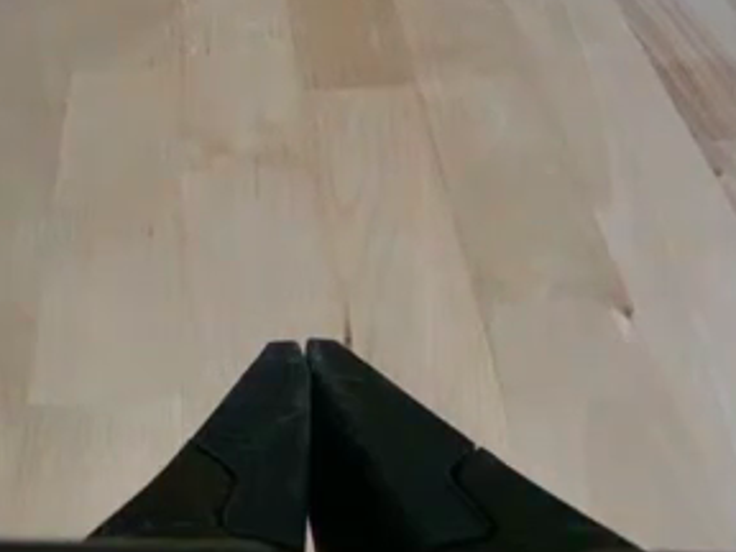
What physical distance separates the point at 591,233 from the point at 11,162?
21.0cm

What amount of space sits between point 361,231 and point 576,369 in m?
0.081

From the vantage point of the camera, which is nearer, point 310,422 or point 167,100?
point 310,422

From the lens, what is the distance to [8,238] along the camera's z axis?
0.893ft

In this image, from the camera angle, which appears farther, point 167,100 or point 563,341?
point 167,100

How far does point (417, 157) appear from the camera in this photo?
31.3 cm

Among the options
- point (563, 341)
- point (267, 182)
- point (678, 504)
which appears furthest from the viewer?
point (267, 182)

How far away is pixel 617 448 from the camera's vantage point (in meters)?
0.248

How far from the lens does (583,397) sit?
25.8cm

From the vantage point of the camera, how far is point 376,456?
0.074 m

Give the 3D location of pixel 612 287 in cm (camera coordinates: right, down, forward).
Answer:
(7.6, 0.3, 28.4)

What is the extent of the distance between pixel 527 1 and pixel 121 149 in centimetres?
19.3

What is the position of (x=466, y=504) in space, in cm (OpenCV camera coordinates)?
(0.7, 1.8, 6.7)

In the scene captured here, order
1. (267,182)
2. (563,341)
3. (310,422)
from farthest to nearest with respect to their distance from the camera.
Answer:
(267,182), (563,341), (310,422)

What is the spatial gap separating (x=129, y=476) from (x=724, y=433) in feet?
0.547

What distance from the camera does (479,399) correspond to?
25.3 cm

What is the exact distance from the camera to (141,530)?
0.059 m

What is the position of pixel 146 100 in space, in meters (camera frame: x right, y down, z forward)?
(-0.089, -0.070, 0.321)

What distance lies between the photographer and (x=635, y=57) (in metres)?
0.359

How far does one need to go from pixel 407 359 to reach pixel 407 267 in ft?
0.117

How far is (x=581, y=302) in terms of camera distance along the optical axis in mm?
279

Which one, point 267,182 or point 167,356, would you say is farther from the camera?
point 267,182

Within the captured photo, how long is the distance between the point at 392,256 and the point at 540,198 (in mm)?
60
